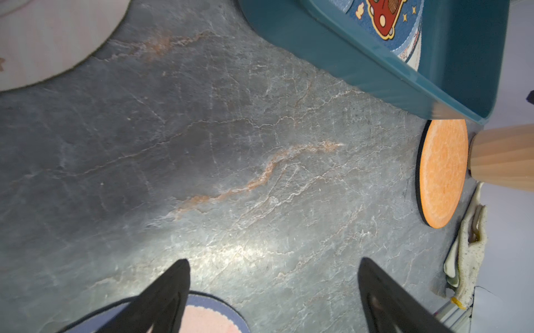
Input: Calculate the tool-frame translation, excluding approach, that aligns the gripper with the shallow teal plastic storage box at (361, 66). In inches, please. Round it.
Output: Right 3 inches, up 3 inches.
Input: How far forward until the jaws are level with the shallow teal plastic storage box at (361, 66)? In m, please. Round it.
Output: 0.10 metres.
